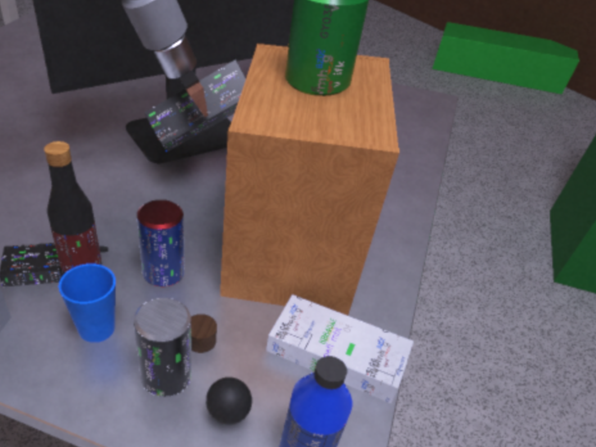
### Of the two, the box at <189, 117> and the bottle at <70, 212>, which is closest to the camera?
bottle

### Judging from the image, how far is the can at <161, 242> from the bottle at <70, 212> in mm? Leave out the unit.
129

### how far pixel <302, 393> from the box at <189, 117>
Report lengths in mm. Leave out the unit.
531

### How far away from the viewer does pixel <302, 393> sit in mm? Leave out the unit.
516

